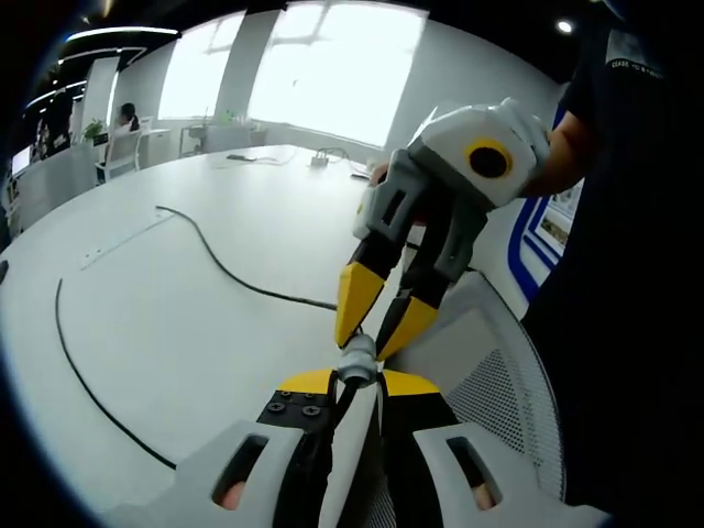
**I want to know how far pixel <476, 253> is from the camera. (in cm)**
The depth is 246.2cm.

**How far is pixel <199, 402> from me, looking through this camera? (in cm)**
18.0cm.

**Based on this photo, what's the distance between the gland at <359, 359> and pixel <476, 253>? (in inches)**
I'd say 108.0in.

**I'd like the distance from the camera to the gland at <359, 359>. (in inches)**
4.7in, roughly.

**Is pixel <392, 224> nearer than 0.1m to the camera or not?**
no

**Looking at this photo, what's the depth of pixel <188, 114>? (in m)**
It's roughly 2.484m from the lens.

